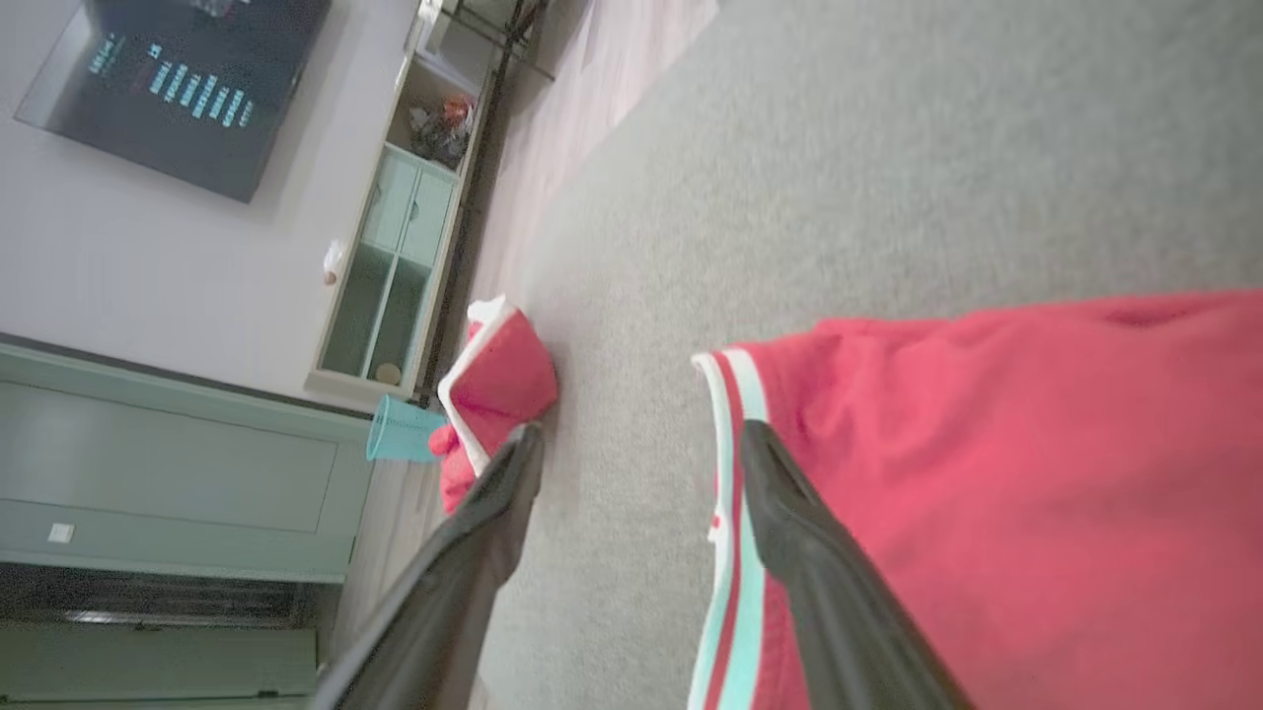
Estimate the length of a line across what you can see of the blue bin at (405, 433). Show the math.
True size ≈ 21.2 cm
Endpoints: (400, 458), (412, 406)
Size in pixels = √((412 - 400)² + (458 - 406)²) = 53 px
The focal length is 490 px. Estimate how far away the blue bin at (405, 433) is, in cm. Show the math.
Depth = focal length × true size / size in pixels = 490 × 21.2 / 53 = 196.0 cm
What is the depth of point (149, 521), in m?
2.235
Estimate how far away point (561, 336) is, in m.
0.372
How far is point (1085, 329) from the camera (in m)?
0.102
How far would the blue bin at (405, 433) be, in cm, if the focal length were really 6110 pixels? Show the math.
Depth = focal length × true size / size in pixels = 6110 × 21.2 / 53 = 2444.0 cm
